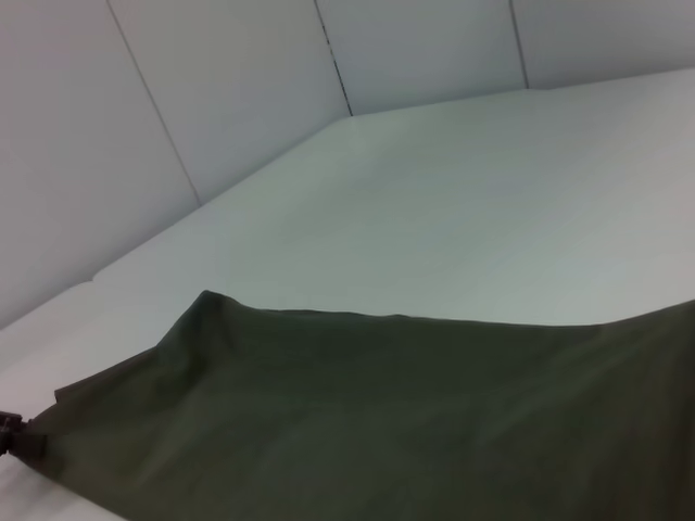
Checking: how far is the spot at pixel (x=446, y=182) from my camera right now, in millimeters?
770
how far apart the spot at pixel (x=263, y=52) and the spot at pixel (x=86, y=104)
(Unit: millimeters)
324
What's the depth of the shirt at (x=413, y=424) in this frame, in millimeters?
405
